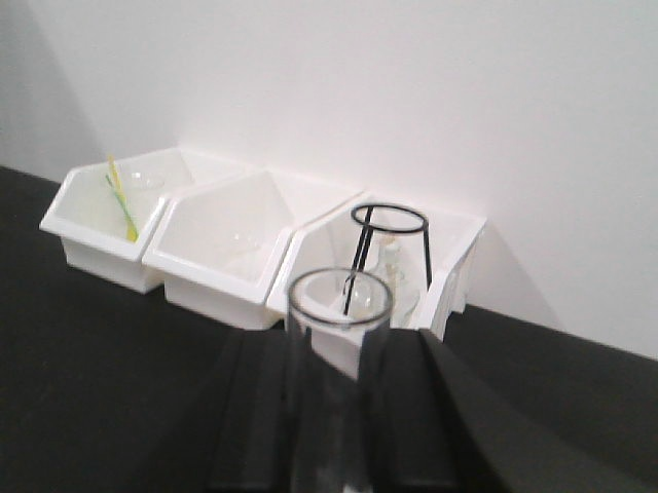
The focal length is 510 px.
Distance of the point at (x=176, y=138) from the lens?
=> 78.9 centimetres.
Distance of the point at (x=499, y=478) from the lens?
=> 6.3 centimetres.
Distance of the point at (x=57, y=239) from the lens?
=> 73.2 centimetres.
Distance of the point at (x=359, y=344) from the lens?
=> 10.0 centimetres.
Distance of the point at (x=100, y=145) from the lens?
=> 86.7 centimetres.
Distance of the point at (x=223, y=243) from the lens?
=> 64.4 centimetres.
